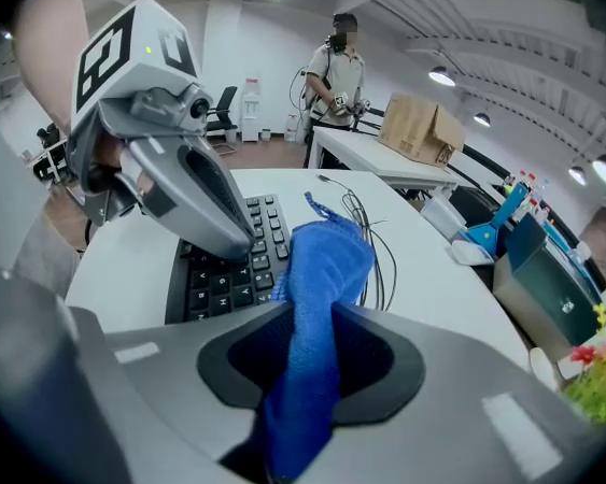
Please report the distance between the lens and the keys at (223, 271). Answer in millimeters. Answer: Its depth is about 142 mm.
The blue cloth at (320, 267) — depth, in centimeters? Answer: Looks like 10.9 cm.
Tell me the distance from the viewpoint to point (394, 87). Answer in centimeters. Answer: Estimated at 222.5 cm.
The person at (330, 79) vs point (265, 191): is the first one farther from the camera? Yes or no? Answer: yes
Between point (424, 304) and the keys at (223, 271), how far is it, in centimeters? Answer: Around 22.4 cm.
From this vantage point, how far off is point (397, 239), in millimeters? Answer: The depth is 235 mm.
